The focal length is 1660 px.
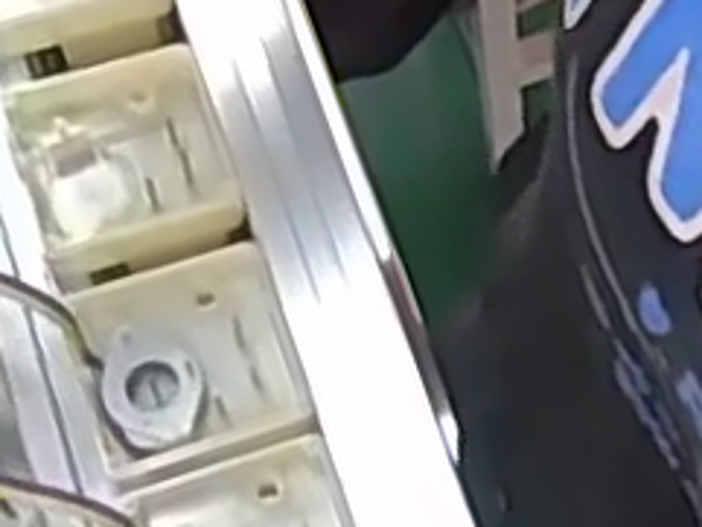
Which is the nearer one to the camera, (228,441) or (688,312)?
(688,312)

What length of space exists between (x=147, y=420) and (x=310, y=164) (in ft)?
0.60

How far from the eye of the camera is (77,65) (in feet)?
1.54

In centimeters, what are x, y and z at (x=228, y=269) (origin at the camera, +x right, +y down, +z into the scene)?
(-3.2, 0.2, 44.1)

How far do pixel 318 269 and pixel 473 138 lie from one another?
849 mm

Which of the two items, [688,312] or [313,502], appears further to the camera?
[313,502]

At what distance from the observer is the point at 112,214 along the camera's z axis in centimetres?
46.1

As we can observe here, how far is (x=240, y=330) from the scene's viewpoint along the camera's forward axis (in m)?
0.43

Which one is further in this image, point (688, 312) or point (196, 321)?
point (196, 321)

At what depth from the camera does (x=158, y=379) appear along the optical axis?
0.43 m

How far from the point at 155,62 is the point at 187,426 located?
0.343 feet

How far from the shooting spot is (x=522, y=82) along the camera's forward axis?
125.5 cm

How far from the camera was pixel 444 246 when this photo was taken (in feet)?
4.72

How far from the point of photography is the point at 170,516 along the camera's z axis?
16.84 inches

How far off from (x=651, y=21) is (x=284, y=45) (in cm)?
30.3

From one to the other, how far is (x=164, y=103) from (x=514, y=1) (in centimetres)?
80.3

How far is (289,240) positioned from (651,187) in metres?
0.31

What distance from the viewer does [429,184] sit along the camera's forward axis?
141.9cm

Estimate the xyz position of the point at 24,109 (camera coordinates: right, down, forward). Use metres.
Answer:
(-0.087, -0.041, 0.458)

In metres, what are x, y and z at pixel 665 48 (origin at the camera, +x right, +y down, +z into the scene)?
(0.053, -0.037, 0.280)

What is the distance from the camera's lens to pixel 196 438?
41.9cm
